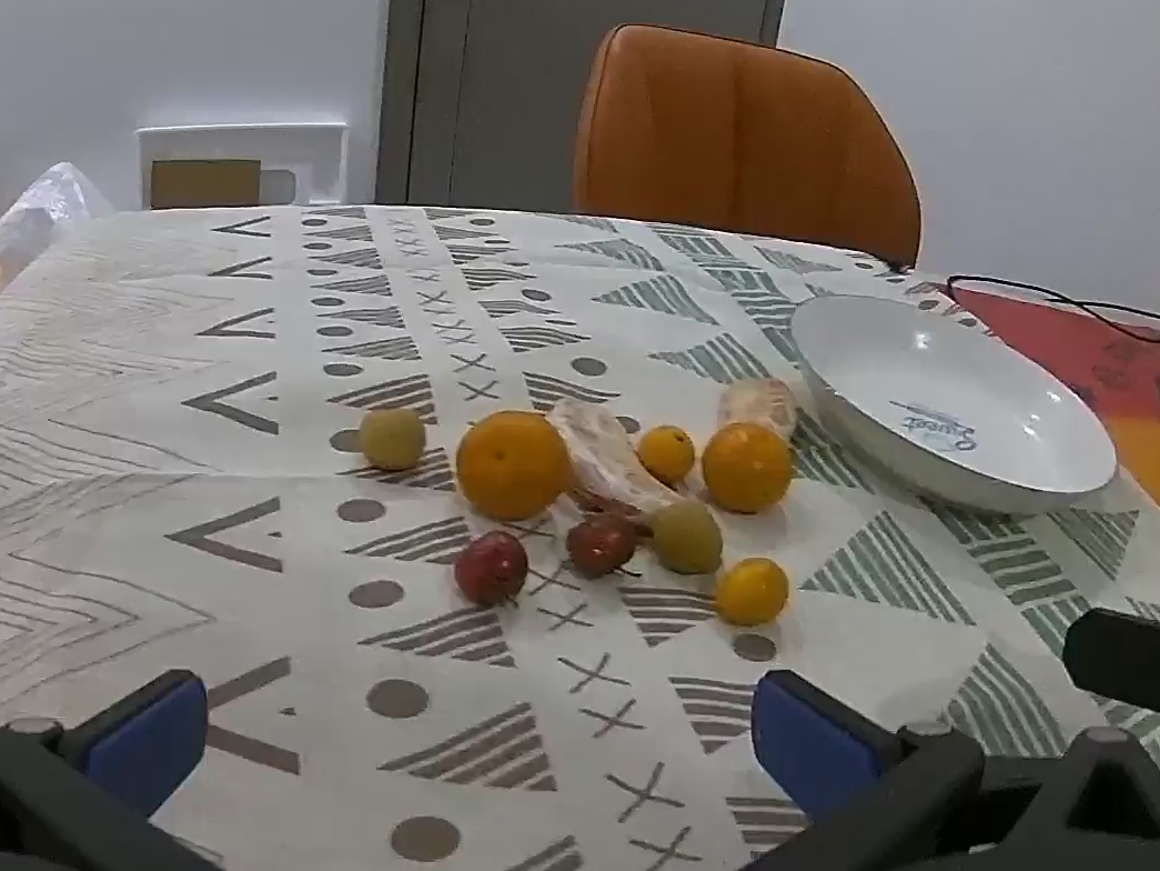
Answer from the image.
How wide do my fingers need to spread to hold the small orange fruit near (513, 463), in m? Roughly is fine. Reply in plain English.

Approximately 0.04 metres.

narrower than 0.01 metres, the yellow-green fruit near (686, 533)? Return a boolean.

false

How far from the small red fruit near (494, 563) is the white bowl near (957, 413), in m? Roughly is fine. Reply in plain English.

Approximately 0.33 metres.

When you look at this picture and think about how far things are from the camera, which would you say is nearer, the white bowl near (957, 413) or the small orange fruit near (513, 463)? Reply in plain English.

The small orange fruit is nearer the lens.

